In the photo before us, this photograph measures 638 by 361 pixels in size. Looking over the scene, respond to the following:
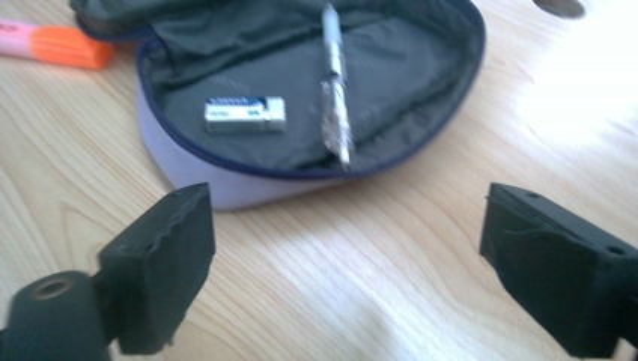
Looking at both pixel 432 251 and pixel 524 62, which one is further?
pixel 524 62

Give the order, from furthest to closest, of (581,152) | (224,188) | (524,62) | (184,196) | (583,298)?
1. (524,62)
2. (581,152)
3. (224,188)
4. (184,196)
5. (583,298)

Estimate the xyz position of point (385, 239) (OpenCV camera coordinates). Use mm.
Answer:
(34, 30, 167)

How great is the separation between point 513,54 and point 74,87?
0.319m

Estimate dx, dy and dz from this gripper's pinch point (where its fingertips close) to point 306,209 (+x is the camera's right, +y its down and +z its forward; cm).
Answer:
(-1.5, 0.9, 6.0)

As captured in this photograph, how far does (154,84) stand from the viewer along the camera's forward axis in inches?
7.49

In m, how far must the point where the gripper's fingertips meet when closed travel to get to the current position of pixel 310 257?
0.057

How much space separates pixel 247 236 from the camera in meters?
0.161

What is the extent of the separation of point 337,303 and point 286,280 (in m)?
0.026

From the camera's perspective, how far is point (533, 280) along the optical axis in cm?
7.4

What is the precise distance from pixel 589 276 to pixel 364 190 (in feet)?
0.406

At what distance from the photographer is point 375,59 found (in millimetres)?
228

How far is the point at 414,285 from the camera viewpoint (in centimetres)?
15.6

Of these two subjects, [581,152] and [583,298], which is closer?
[583,298]

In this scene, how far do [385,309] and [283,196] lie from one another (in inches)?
2.79

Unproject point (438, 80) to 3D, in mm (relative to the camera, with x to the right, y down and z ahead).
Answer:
(77, -64, 210)

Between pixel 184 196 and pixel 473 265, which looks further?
pixel 473 265

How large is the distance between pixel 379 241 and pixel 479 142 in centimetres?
10.0

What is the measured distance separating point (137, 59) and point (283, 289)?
0.461ft

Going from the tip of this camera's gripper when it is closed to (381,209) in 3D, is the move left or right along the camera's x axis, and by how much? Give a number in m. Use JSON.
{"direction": "right", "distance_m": 0.025}

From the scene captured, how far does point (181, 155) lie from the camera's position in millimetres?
145

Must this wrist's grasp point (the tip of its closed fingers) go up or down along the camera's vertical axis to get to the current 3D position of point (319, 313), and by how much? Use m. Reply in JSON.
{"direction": "down", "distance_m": 0.053}

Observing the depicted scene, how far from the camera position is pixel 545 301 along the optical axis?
0.234 feet

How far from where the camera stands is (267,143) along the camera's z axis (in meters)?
0.181

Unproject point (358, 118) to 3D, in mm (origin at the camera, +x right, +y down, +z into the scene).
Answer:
(24, -37, 194)

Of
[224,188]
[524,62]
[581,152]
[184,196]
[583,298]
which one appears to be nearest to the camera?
[583,298]

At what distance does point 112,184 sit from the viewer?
17.0cm
